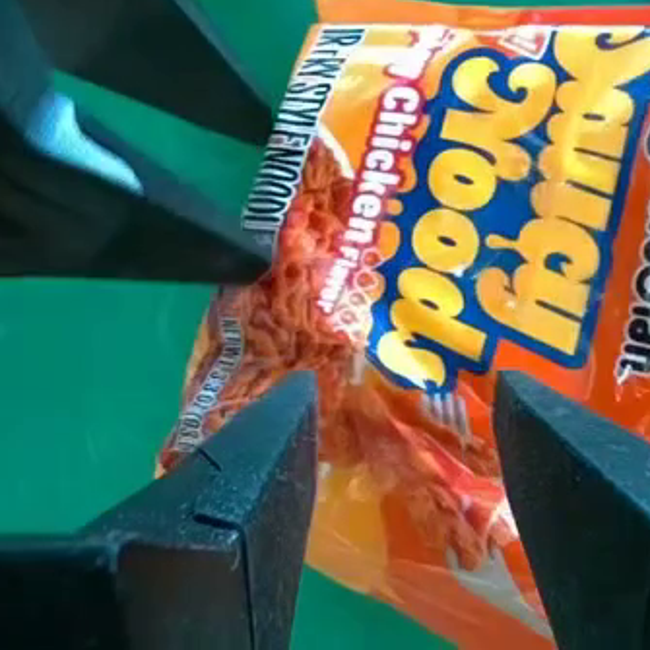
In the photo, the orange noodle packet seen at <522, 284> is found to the right of the gripper.
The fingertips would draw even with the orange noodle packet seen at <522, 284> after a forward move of 1.7 centimeters.
